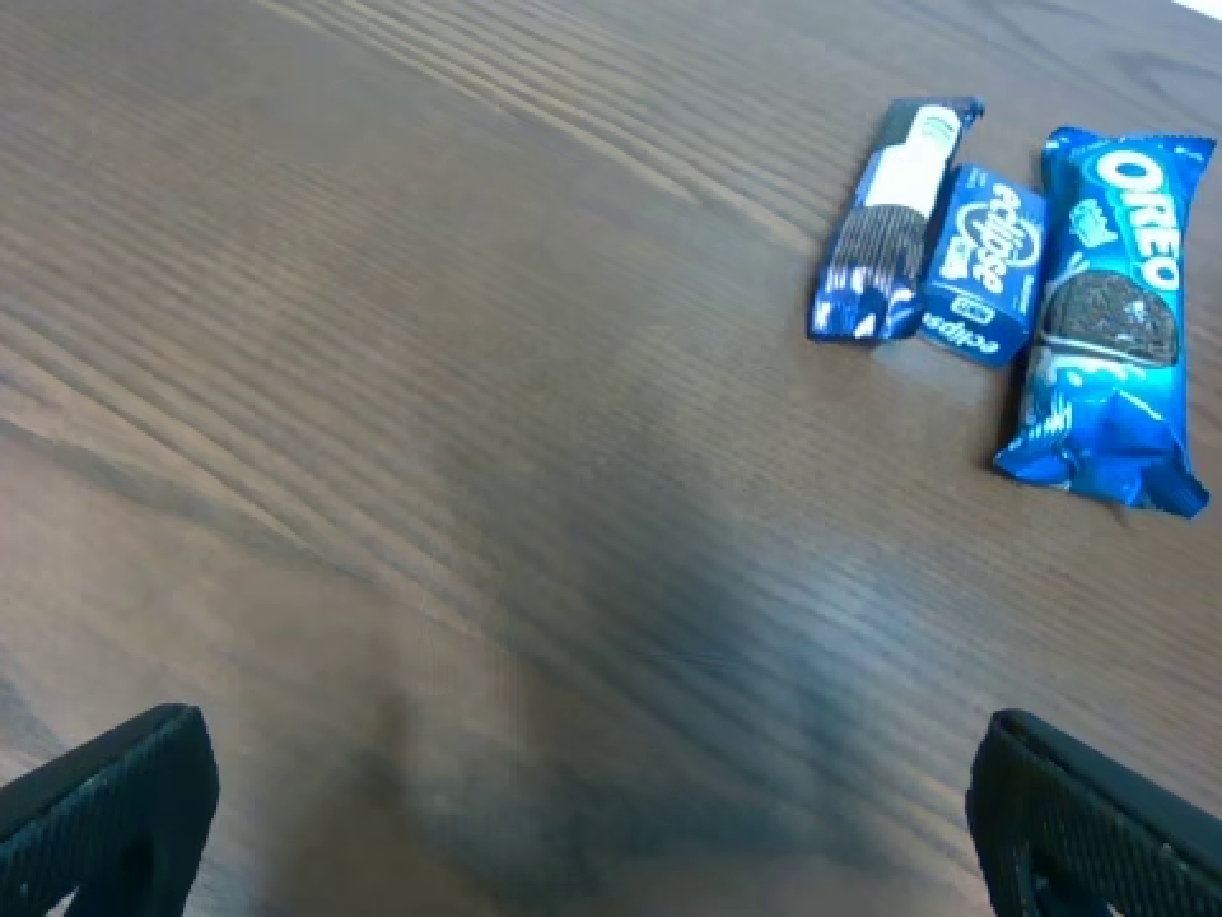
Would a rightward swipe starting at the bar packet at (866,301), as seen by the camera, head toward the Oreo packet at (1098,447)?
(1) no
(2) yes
(2) yes
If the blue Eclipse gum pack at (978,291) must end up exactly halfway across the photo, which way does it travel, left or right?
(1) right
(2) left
(2) left
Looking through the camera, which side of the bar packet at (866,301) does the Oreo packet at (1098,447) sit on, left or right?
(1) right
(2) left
(1) right
